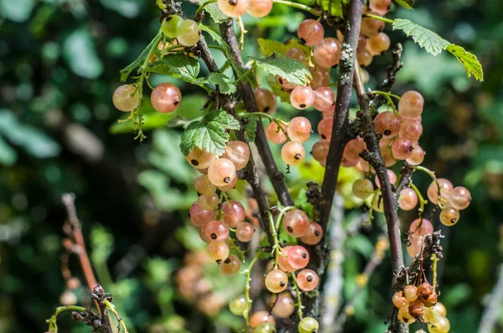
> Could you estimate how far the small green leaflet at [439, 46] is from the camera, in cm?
25.5cm.
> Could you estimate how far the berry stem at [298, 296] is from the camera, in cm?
26.3cm.
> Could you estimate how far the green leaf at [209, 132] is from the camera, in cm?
23.8cm.
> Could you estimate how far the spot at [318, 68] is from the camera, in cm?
27.8cm.
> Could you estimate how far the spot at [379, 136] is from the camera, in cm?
26.0cm.
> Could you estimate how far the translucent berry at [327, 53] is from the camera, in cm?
26.6cm.
